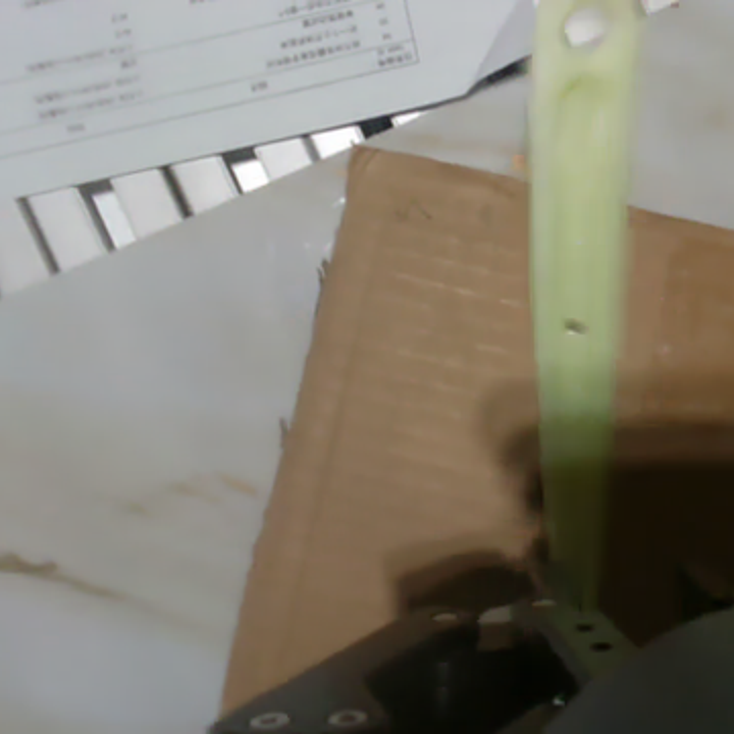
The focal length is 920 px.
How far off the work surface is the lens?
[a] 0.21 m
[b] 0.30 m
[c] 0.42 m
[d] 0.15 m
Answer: [b] 0.30 m
